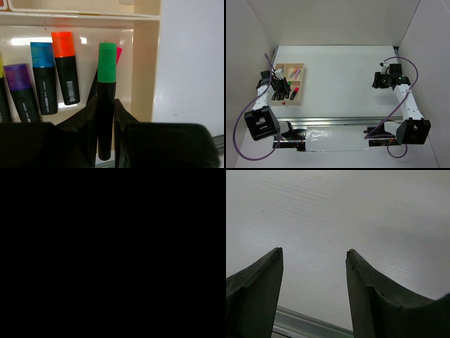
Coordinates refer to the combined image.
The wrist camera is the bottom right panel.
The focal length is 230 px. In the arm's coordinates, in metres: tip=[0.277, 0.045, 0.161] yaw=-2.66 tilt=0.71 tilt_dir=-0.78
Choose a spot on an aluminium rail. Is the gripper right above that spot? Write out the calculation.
Aluminium rail: at (305, 323)
Where the gripper would land: (348, 216)
Error right in the picture ~ -0.059 m
Error up in the picture ~ -0.162 m
Picture right, in the arm's axes = (cos(yaw), sin(yaw)) = (cos(-2.66), sin(-2.66)) = (-0.886, -0.463)
Picture up, in the arm's axes = (-sin(yaw), cos(yaw)) = (0.463, -0.886)
Move = error right * picture right + error up * picture up = -0.059 * (-0.886, -0.463) + (-0.162) * (0.463, -0.886) = (-0.023, 0.171) m
New position = tip + move = (0.277, 0.045) + (-0.023, 0.171) = (0.254, 0.216) m
Distance to move = sqrt((-0.023)**2 + 0.171**2) = 0.173 m
Lined up (within 0.02 m)? 0.173 >= 0.02, so no
